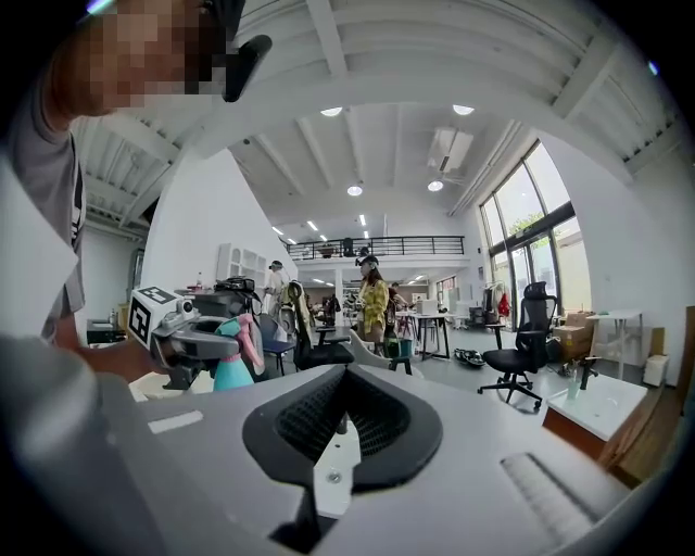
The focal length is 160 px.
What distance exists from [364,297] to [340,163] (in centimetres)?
620.4

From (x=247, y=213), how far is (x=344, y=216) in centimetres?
510.9

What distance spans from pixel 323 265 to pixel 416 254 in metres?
3.854

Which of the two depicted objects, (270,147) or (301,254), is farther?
(301,254)

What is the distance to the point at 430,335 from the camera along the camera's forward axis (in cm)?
386.8

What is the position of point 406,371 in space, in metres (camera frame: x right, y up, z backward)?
(0.394, -0.603, -0.984)

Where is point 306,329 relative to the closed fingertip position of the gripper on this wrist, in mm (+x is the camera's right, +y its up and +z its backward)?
(-380, -399, -1389)

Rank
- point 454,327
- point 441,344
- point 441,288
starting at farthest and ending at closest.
1. point 441,288
2. point 454,327
3. point 441,344

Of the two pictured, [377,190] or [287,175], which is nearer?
[287,175]

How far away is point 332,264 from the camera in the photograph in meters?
6.809

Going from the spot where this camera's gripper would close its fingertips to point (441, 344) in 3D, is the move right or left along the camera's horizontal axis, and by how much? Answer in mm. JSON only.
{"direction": "right", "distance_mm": 2146}

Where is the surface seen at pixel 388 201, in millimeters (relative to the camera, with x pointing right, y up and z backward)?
(1819, 3612, -6827)

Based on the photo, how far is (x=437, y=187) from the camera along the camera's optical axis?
194.14 inches

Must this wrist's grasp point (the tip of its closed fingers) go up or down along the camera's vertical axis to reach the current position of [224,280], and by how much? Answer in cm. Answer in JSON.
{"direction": "up", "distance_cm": 6.3}

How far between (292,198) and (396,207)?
5041 millimetres

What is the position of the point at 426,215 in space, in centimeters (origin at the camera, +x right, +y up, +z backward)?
(343.7, 290.4, -650.4)

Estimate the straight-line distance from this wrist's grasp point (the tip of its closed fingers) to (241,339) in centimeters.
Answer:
16.2

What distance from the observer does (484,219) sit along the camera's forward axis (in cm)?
470.1

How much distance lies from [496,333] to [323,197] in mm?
7924

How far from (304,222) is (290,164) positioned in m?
2.696

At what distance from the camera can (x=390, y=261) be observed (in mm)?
6383

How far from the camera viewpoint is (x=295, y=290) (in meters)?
1.577

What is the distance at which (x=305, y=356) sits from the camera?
4.691 feet

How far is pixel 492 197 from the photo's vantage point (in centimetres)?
415.6

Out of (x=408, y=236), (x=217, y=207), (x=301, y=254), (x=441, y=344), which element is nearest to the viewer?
(x=217, y=207)

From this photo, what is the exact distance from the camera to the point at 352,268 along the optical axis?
673.6 centimetres

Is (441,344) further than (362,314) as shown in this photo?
Yes
